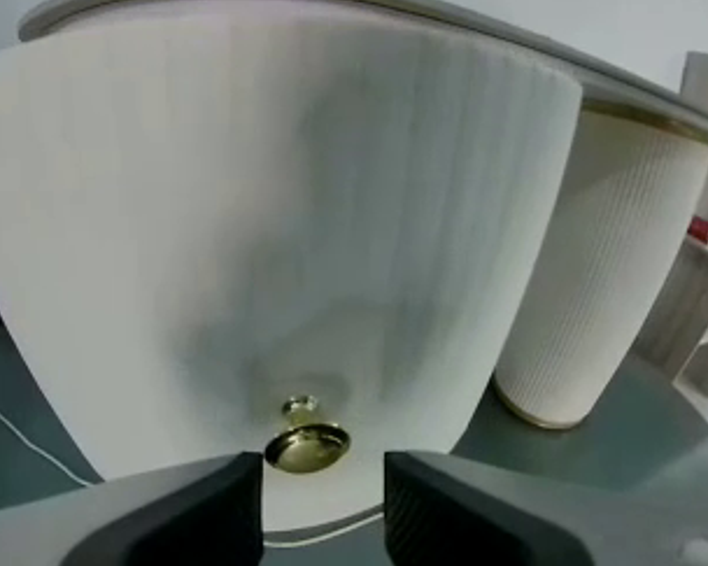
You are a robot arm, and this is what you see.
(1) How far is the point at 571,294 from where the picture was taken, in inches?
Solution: 26.3 in
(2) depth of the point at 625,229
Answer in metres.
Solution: 0.563 m
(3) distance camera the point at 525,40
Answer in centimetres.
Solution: 27.7 cm
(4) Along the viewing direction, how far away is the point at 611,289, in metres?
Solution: 0.615 m
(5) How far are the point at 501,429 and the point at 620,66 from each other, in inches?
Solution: 30.4 in
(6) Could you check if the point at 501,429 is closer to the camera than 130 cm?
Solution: Yes
